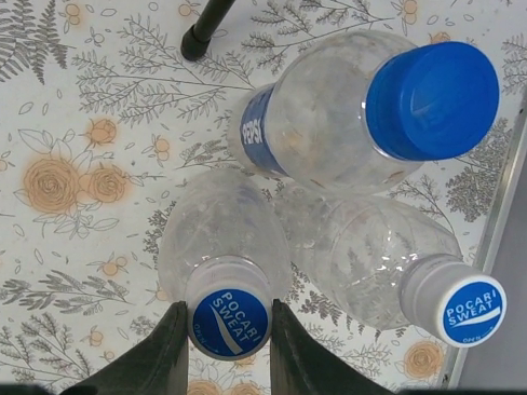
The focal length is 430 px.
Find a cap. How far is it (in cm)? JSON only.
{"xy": [432, 98], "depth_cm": 10.8}
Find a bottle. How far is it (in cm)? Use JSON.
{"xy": [369, 106], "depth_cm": 12.1}
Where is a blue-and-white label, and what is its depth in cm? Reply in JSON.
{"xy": [230, 325], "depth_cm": 13.6}
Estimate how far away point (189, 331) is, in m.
0.11
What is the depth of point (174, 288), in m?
0.18
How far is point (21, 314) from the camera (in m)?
0.34
